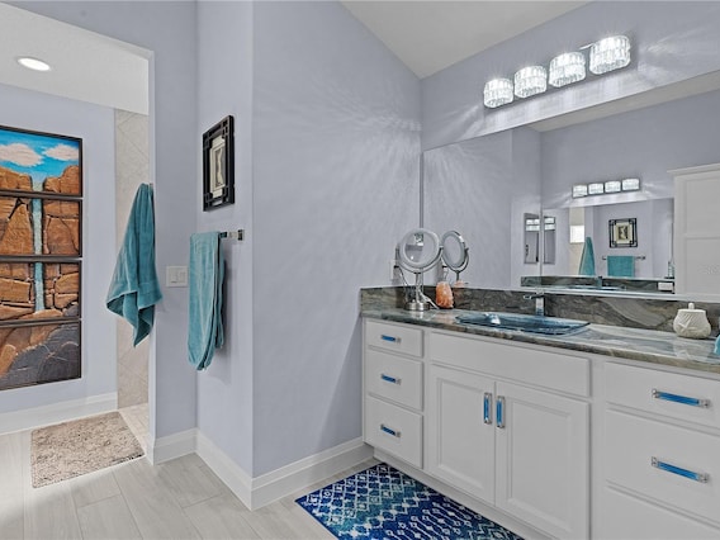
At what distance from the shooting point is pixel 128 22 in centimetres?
222

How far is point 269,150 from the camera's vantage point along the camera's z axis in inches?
78.2

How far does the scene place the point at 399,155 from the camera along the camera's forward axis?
263cm

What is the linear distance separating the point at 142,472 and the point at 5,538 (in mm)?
630

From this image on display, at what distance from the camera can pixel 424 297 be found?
8.44ft

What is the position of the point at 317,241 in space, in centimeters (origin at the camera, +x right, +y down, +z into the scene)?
(-22, -15, 218)

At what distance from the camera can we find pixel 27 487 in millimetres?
2065

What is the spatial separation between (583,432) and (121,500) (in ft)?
6.74

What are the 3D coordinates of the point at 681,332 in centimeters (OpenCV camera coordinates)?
(125, 24, 170)

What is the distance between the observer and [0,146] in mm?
2637

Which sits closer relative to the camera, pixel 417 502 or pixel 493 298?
pixel 417 502

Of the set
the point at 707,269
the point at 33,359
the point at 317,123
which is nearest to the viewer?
the point at 707,269

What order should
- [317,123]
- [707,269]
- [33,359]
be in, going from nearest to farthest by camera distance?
[707,269] < [317,123] < [33,359]

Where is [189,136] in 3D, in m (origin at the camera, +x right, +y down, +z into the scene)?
(-1.01, -0.79, 2.45)

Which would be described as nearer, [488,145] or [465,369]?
[465,369]

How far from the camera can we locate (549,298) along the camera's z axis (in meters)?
2.24

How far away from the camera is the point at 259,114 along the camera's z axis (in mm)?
1952

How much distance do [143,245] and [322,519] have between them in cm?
168

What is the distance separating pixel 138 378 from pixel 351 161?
238 centimetres

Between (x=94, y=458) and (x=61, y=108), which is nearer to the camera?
(x=94, y=458)

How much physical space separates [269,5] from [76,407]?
293 centimetres

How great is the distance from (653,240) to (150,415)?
2742 mm

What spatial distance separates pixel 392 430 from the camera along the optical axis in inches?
88.0
